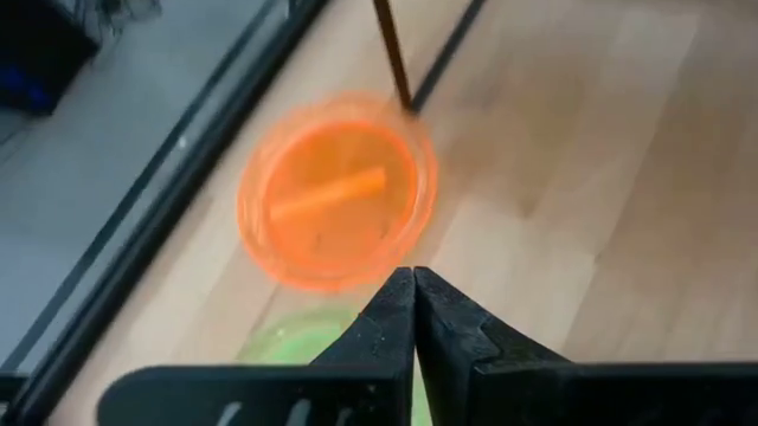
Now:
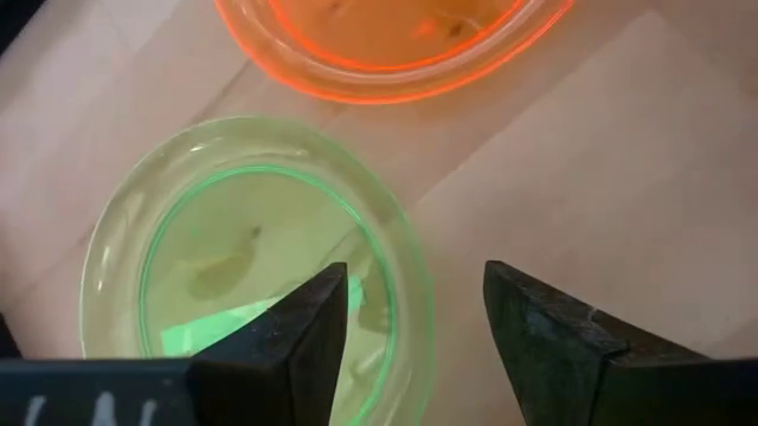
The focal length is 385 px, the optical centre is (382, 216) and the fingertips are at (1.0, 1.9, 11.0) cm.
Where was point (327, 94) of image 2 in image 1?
[330, 285]
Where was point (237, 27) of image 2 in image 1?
[269, 267]
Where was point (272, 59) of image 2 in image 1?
[294, 277]
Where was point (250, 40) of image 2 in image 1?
[278, 271]
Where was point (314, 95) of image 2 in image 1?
[321, 289]
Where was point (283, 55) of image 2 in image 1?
[299, 272]
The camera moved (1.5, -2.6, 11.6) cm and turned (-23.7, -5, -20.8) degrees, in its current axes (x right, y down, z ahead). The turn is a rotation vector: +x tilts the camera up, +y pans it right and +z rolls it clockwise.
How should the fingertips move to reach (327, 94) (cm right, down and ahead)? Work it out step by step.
Same point in image 1: (330, 285)
Lens distortion: small
Corrected for the turn = (330, 285) rotated by (23.7, 5, 20.8) degrees = (371, 109)
Disparity in x = 371 - 327 = 44 px
Pixels from centre = 371 - 382 = -11 px
Depth = (focal length · move right - pixels from centre · move ahead) / disparity = (385 · 1.5 - (-11) · 11.6) / 44 = (577.5 - (-127.6)) / 44 = 705.1 / 44 = 16.0 cm
Right of the camera = (x - centre x) · depth / focal length = (327 - 382) · 16.0 / 385 = -2.3 cm
Down from the camera = (y - centre y) · depth / focal length = (94 - 216) · 16.0 / 385 = -5.1 cm
Offset = (right, down, depth) - fingertips = (-2.3, -5.1, 16.0) - (1.0, 1.9, 11.0) = (-3.3, -7.0, 5.0) cm
Between the fingers? no
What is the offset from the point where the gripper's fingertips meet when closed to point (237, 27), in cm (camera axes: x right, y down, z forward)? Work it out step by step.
Same point in image 1: (269, 267)
Lens distortion: small
Corrected for the turn = (269, 267) rotated by (23.7, 5, 20.8) degrees = (318, 69)
Disparity in x = 318 - 237 = 81 px
Pixels from centre = 318 - 382 = -64 px
Depth = (focal length · move right - pixels from centre · move ahead) / disparity = (385 · 1.5 - (-64) · 11.6) / 81 = (577.5 - (-742.4)) / 81 = 1319.9 / 81 = 16.3 cm
Right of the camera = (x - centre x) · depth / focal length = (237 - 382) · 16.3 / 385 = -6.1 cm
Down from the camera = (y - centre y) · depth / focal length = (27 - 216) · 16.3 / 385 = -8.0 cm
Offset = (right, down, depth) - fingertips = (-6.1, -8.0, 16.3) - (1.0, 1.9, 11.0) = (-7.1, -9.9, 5.3) cm
Between the fingers? no
